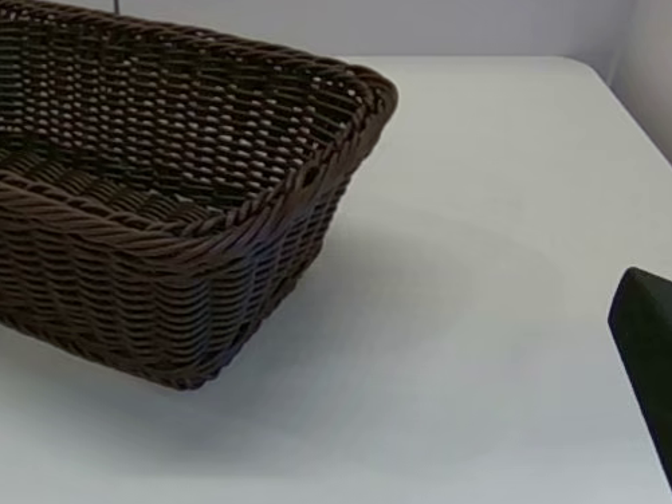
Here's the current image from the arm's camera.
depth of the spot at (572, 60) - 76.7 centimeters
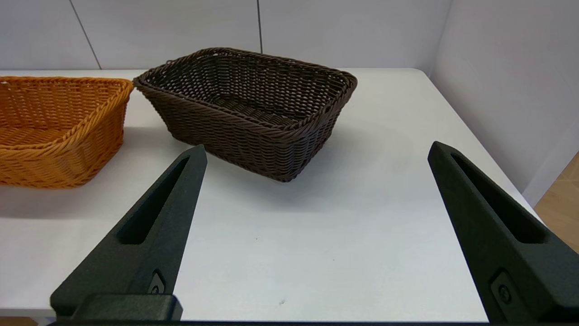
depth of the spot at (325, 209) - 35.8 centimeters
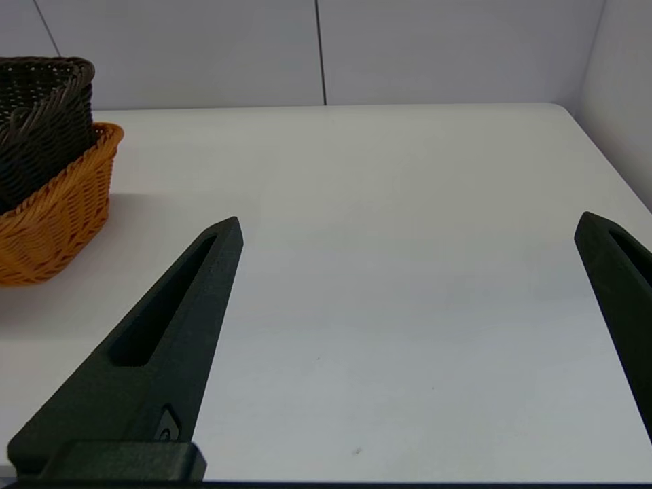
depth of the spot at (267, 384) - 31.7 centimeters
